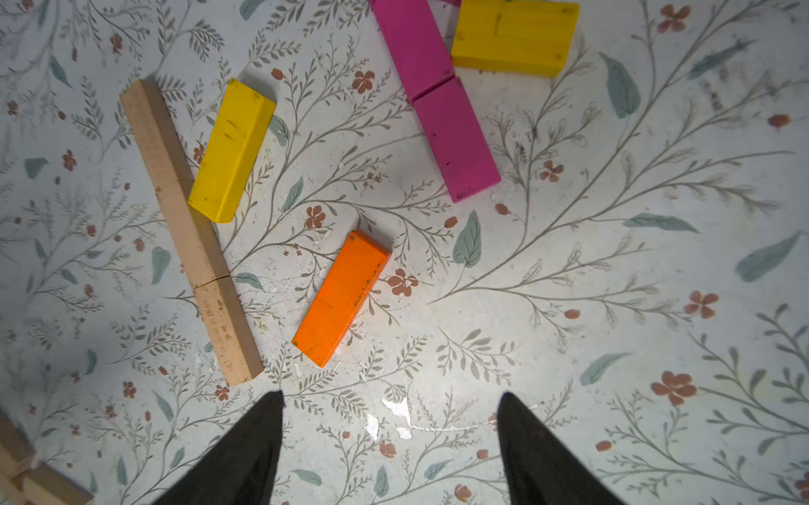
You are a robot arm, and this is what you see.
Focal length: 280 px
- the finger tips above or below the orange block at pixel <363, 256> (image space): below
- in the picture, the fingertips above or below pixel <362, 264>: below
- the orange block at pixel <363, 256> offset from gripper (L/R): left 2 cm
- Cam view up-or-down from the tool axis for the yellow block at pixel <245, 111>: up
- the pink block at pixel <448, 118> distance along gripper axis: 11 cm
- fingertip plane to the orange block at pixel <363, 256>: 10 cm
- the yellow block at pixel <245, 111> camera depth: 19 cm
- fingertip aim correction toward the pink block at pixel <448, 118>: right 3 cm, up 8 cm
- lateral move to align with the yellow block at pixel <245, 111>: left 10 cm
